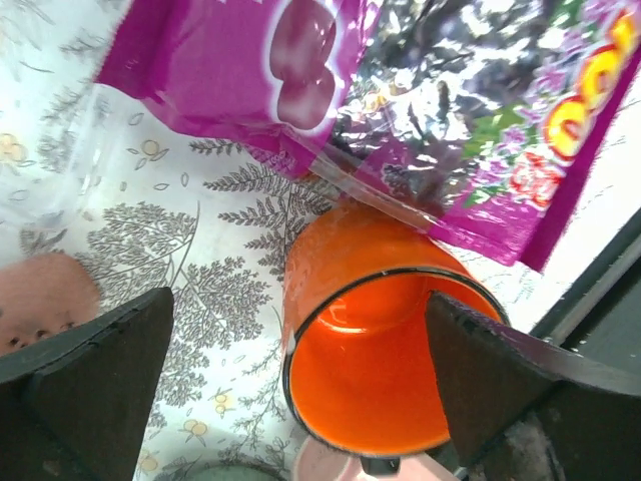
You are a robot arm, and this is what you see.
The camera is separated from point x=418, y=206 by 15 centimetres.
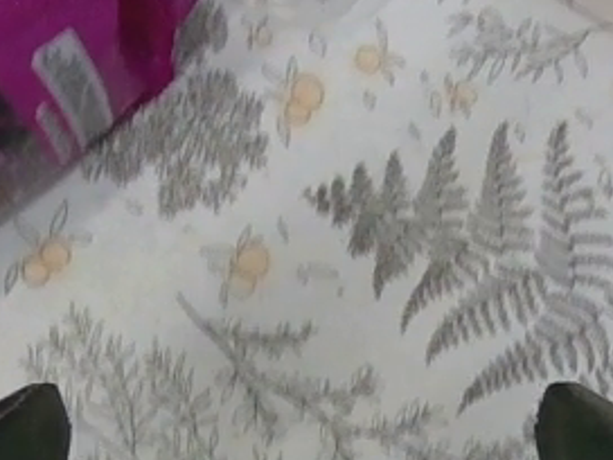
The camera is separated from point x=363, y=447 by 29 centimetres.
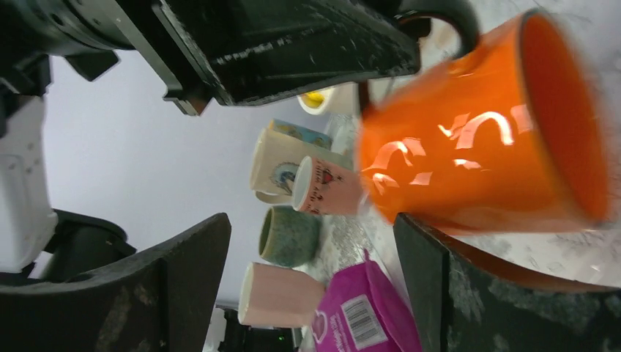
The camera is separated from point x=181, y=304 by 10 centimetres.
